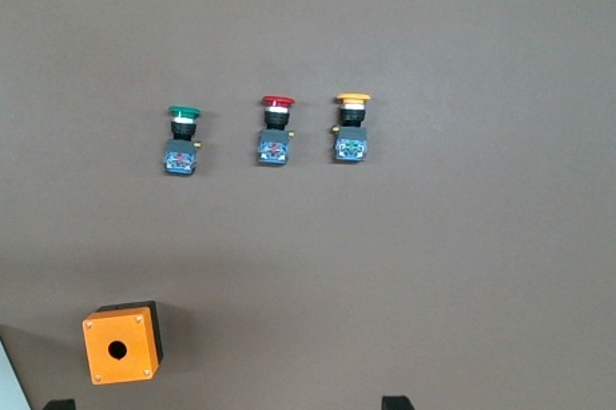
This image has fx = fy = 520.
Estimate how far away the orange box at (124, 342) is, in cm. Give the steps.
Real size ≈ 8.5 cm
Endpoints: (85, 348), (159, 338)
Apparent size = √((159 − 85)² + (348 − 338)²) = 75 px
Depth = focal length × real size / apparent size = 520 × 8.5 / 75 = 58.9 cm
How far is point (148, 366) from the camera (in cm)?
59.5
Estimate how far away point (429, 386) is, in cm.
65.6
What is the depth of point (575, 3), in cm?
60.2
